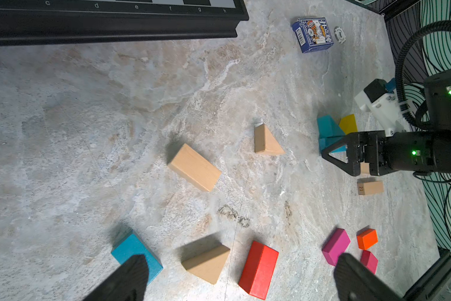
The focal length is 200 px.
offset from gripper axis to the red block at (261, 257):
Right: 1.2 inches, down: 6.0 inches.
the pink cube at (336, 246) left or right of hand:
Right.
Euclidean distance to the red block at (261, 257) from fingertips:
7.6 inches.
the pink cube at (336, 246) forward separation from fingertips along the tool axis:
7.1 inches.
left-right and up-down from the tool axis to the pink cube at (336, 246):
Right: 6.8 inches, down: 8.5 inches.
